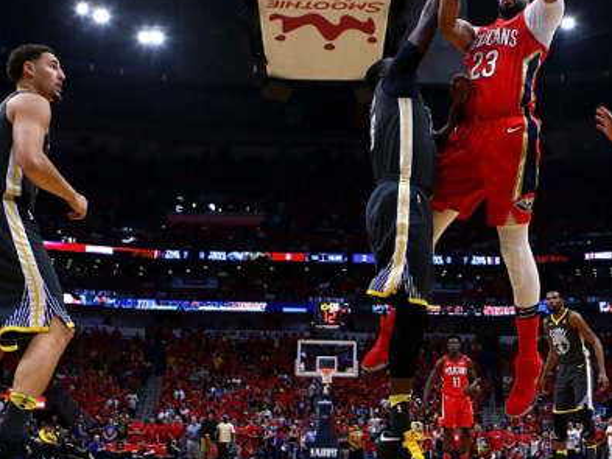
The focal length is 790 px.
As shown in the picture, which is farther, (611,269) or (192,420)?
(611,269)

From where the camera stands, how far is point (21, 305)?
3.53 metres

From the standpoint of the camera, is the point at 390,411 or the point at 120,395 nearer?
the point at 390,411

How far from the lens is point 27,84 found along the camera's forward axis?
404 centimetres

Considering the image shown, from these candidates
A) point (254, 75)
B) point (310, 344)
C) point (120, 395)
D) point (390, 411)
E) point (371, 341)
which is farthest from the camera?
point (371, 341)

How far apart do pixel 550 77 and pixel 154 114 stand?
15841 millimetres

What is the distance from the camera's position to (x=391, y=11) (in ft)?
30.8

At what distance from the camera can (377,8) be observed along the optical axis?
9291 millimetres

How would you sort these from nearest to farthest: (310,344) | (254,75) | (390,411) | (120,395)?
(390,411) < (254,75) < (310,344) < (120,395)

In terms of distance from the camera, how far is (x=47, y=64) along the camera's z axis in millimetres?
4099

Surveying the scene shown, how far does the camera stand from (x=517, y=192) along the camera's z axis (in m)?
4.08

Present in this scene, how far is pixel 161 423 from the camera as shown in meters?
21.2

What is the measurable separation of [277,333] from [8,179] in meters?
29.6

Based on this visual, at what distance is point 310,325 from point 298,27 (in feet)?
79.7

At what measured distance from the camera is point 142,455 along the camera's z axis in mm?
18663

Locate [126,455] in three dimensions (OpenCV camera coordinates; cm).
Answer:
(-409, 516, 1858)

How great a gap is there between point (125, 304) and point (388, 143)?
29000mm

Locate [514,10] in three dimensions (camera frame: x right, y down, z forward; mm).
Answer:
(1194, -1256, 4434)

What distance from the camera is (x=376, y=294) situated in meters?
3.53

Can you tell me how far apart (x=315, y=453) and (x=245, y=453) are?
2.26 m

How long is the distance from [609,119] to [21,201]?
3069 millimetres

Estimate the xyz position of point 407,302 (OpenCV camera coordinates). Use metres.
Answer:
(0.45, 0.33, 3.53)
